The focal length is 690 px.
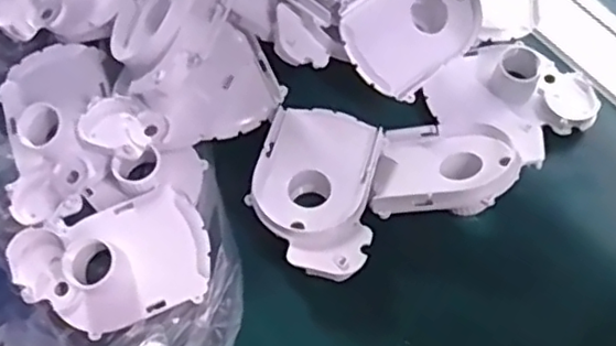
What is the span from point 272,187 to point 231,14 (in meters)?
0.114

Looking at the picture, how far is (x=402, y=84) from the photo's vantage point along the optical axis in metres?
0.406

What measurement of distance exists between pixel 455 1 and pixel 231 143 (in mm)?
160

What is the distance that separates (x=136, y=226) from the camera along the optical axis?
15.13 inches

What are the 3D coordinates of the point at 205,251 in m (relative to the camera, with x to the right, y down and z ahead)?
(-0.055, 0.042, 0.374)

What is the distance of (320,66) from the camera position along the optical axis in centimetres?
41.6

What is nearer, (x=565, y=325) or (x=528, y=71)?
(x=565, y=325)

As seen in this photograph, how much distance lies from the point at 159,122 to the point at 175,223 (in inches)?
2.34

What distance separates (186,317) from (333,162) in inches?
4.58

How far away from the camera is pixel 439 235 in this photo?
0.377 m

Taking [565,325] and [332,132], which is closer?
[565,325]

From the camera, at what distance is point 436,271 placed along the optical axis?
1.218 ft

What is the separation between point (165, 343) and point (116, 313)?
3.1 centimetres

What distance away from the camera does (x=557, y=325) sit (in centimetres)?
35.5

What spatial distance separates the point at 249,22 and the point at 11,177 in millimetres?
168

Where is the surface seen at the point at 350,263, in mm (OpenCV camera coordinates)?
(23, 48, 365)

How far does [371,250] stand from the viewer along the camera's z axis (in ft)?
1.224

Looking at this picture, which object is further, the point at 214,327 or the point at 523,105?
the point at 523,105

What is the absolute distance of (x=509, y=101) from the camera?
0.427 metres

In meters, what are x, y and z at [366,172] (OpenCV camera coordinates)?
(0.033, 0.000, 0.386)

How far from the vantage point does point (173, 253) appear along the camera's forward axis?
0.376 meters
